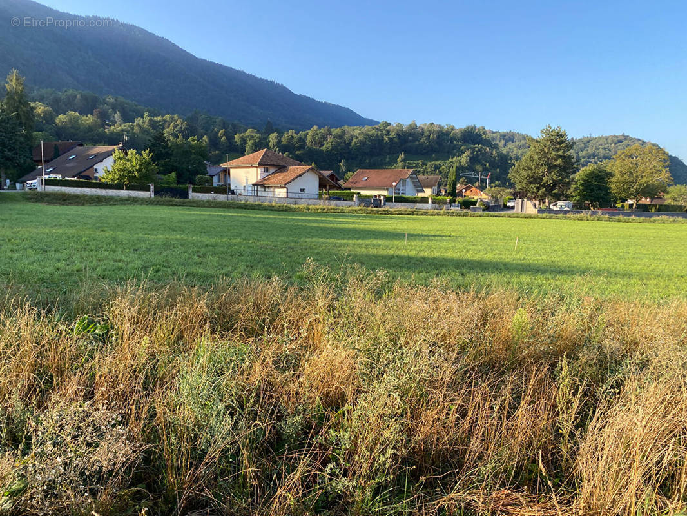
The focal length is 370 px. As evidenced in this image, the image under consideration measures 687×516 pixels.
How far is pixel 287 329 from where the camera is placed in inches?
142

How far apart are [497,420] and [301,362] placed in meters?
1.58

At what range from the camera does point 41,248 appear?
8812mm

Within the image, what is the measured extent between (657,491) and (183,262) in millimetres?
8074

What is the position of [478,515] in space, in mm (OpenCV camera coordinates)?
(766, 1457, 2098)

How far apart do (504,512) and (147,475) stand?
2115 mm

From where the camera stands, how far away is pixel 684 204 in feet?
211

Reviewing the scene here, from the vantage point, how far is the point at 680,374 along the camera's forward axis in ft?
9.73

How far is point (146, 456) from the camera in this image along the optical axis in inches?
89.7

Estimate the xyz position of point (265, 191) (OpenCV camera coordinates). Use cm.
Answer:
(-1087, -933, 5175)

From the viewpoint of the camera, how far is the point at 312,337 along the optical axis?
3.71m

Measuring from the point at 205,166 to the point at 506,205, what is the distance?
57859 mm

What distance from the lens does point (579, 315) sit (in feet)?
14.8

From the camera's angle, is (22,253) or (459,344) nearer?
(459,344)

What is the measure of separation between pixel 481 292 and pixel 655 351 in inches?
85.6

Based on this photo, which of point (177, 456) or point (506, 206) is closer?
point (177, 456)

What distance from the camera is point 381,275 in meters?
4.90

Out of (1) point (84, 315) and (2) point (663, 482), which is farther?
(1) point (84, 315)

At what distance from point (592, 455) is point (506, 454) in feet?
1.97

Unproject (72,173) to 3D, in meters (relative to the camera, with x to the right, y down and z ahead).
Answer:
(-42.21, -13.10, 57.59)

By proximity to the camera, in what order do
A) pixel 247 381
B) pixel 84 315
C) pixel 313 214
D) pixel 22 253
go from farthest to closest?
pixel 313 214, pixel 22 253, pixel 84 315, pixel 247 381

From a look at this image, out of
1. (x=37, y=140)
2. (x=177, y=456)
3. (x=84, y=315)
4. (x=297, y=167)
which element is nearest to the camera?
(x=177, y=456)

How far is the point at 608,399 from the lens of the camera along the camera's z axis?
3010 millimetres
